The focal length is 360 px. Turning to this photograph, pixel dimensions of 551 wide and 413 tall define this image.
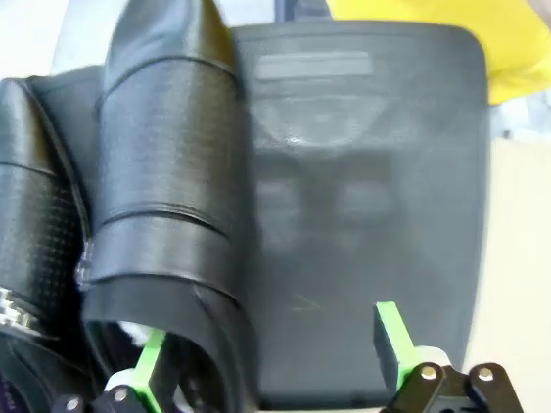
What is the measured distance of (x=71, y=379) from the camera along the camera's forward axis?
0.172 m

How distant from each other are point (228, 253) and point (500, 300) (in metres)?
0.269

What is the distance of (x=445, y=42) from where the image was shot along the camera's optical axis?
0.576 feet

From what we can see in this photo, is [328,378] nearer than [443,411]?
No

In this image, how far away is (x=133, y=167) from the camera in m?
0.143

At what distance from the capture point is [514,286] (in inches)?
10.77

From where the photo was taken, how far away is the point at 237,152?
16.8cm

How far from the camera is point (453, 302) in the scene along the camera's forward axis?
0.206 metres

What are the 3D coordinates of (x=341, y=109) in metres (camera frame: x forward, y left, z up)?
(0.192, -0.037, 0.055)

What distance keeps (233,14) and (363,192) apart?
53.39 inches

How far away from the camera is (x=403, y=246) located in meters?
0.203

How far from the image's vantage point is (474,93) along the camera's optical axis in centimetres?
18.0

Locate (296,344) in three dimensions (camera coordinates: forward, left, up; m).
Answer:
(0.221, -0.014, -0.090)

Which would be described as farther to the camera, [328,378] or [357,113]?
[328,378]

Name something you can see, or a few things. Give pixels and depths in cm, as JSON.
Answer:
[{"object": "platform", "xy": [367, 206], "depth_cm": 20.1}]

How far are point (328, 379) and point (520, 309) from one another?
20.3cm

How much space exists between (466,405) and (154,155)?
0.483ft

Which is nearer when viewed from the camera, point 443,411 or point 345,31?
point 443,411
